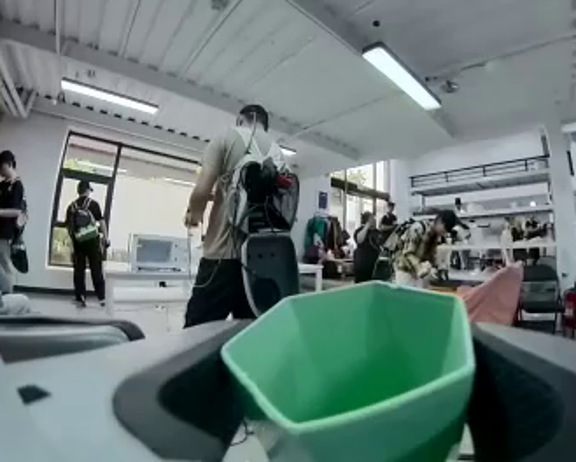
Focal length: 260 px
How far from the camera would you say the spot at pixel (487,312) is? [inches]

approx. 64.9 in

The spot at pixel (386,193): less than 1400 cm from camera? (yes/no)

yes

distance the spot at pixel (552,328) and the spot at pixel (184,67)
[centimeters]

approx. 513.1 cm

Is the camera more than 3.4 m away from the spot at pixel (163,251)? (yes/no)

no

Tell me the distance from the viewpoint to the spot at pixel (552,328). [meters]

approx. 1.946 m

